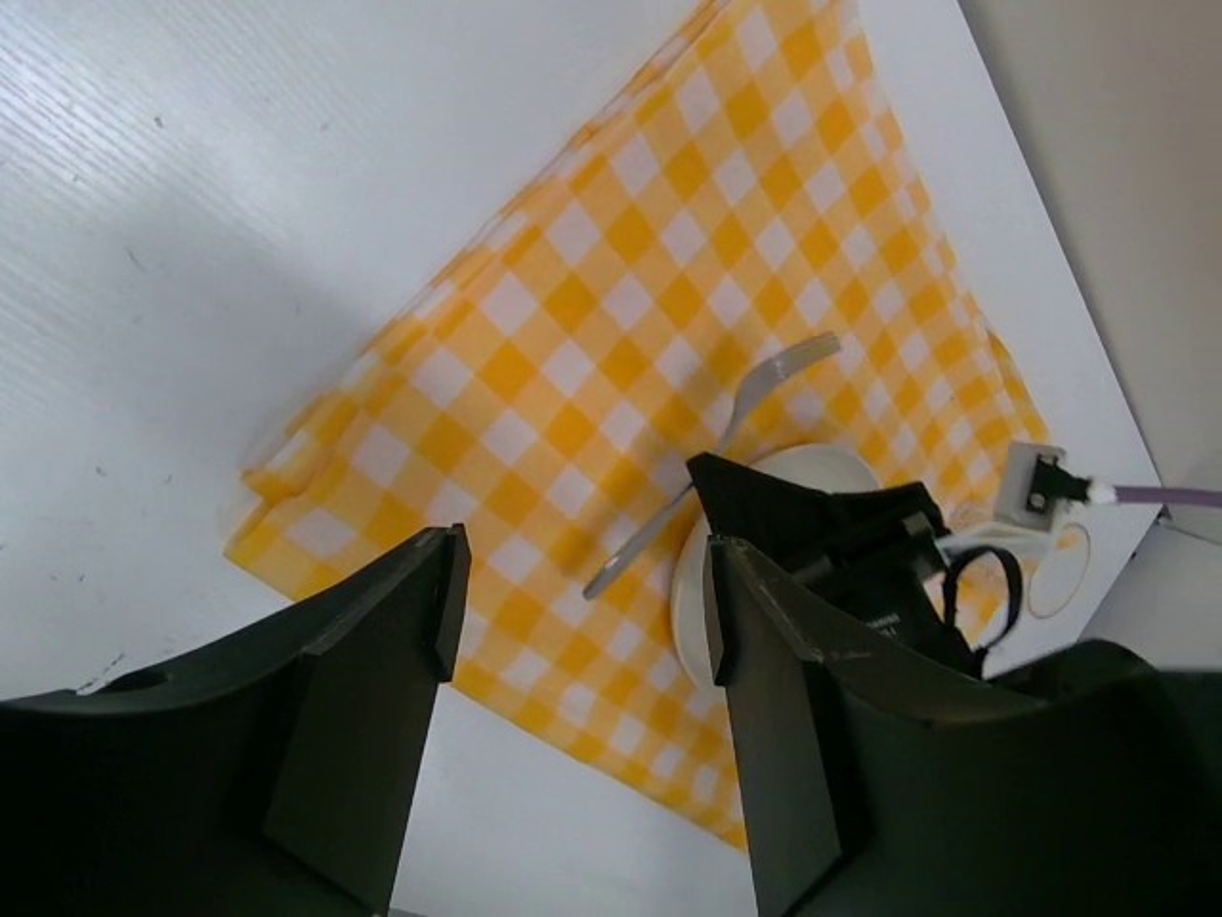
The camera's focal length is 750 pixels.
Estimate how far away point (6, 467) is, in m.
0.307
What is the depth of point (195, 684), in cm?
7.4
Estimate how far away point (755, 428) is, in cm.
49.8
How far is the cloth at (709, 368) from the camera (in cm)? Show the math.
True span ≈ 44.6 cm
Endpoints: (468, 695), (894, 119)
Span in pixels = √((894 − 468)² + (695 − 119)²) = 716 px
Distance from the camera = focal length × true span ÷ span in pixels = 750 × 44.6 ÷ 716 = 46.7 cm
